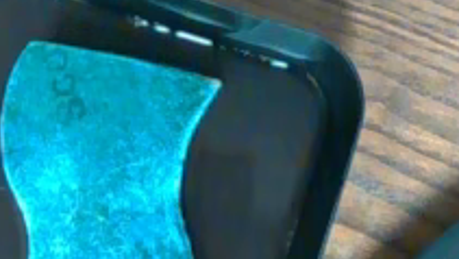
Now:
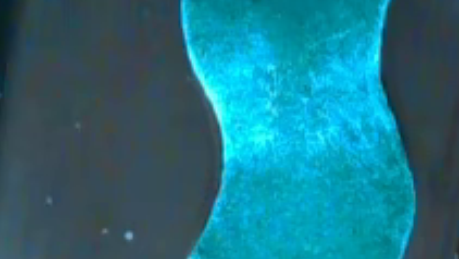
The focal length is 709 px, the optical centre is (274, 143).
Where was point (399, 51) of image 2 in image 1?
[199, 179]
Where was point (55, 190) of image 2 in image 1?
out of view
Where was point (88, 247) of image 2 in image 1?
out of view
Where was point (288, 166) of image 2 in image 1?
out of view
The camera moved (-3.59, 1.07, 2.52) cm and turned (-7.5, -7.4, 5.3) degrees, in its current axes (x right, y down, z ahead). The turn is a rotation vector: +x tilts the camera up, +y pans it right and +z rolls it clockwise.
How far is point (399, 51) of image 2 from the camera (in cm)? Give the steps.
Same point in image 1: (199, 179)
Lens distortion: small
Corrected for the turn = (199, 179) rotated by (7.5, 7.4, -5.3) degrees = (290, 89)
Parallax in x = 290 - 399 = -109 px
Pixels from centre = 290 - 274 = 16 px
Depth = (focal length * move right - pixels from centre * move ahead) / parallax = (709 * (-3.59) - 16 * 2.52) / (-109) = (-2545.31 - 40.32) / (-109) = -2585.63 / (-109) = 23.7 cm
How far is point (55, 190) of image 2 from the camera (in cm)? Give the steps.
Same point in image 1: out of view, so can't triangulate
Depth ≈ 25.4 cm
